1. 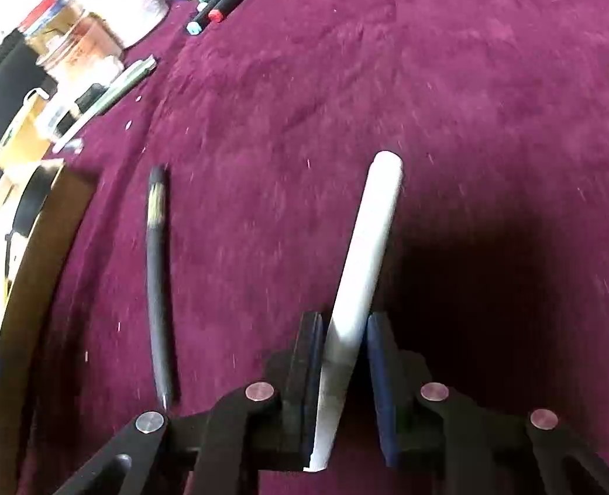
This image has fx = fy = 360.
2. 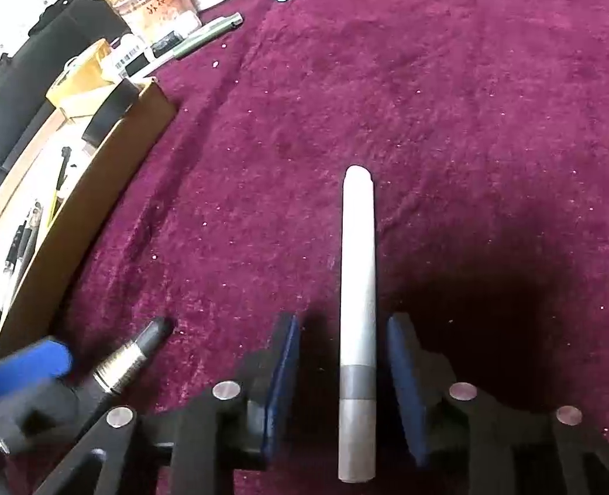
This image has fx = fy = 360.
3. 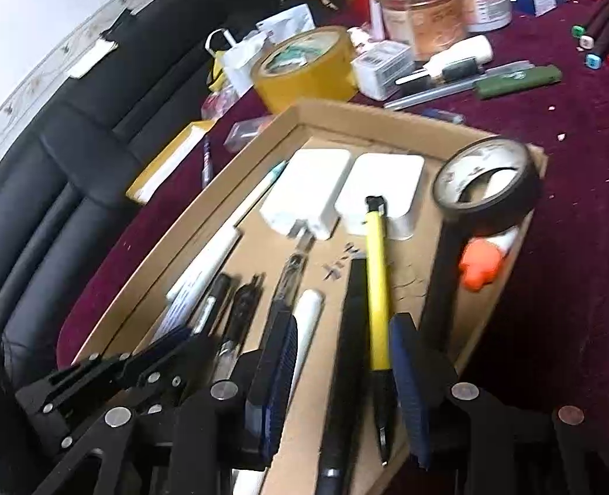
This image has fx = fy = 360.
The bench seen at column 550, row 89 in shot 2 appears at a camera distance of 15.0 centimeters.
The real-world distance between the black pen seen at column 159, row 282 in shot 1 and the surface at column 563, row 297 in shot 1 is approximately 18.4 centimeters.
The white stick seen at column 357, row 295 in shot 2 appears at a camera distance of 12.9 centimeters.
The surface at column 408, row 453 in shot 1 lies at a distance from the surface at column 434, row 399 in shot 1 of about 1.5 centimeters.
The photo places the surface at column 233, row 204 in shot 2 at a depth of 18.8 centimeters.
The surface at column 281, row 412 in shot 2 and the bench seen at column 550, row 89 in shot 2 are 20.2 centimeters apart.
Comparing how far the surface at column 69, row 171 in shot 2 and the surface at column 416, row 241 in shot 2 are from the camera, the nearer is the surface at column 416, row 241 in shot 2.
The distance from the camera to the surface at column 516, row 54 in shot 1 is 14.8 centimeters.
